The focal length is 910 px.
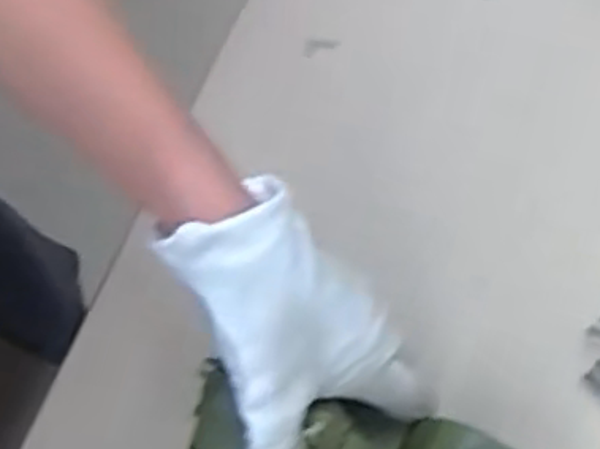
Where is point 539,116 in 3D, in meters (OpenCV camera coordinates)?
(0.147, -0.066, 0.553)

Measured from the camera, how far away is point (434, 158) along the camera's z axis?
1.773ft

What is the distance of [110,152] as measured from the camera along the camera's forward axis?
389mm

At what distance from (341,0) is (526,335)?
0.768ft

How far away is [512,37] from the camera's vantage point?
570 mm

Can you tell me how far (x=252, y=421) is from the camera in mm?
394

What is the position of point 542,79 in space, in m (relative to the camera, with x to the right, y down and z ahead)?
(0.151, -0.089, 0.561)

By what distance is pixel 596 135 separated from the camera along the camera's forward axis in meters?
0.547

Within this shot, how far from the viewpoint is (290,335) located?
388mm

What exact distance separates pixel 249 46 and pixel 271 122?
4.9cm

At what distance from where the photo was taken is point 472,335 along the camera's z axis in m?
0.507

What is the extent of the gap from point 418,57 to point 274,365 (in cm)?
25.5

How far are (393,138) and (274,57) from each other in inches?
3.37

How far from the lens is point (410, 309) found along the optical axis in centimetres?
50.9

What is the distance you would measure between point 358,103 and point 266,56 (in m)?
0.061

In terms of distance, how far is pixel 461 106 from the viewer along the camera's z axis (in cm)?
55.4

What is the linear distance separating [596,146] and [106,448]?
36.1 centimetres

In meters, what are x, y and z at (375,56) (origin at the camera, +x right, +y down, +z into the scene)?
(0.048, -0.102, 0.563)
